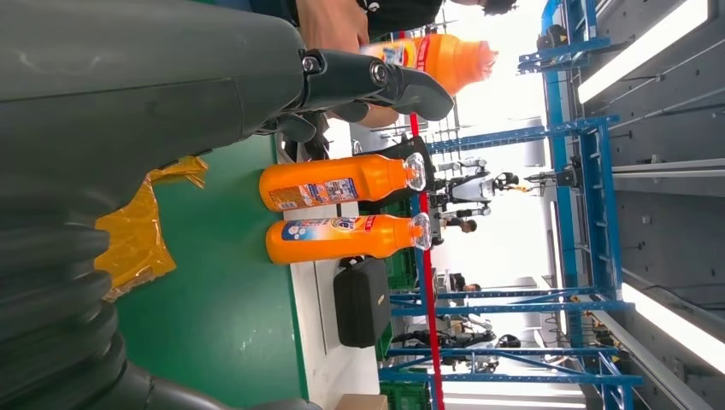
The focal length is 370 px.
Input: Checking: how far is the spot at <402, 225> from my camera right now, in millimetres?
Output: ~633 mm
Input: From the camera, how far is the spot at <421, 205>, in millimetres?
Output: ~2536 mm
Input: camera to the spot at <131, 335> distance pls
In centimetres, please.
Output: ~37.7 cm
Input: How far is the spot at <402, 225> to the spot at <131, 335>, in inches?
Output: ~16.3 in
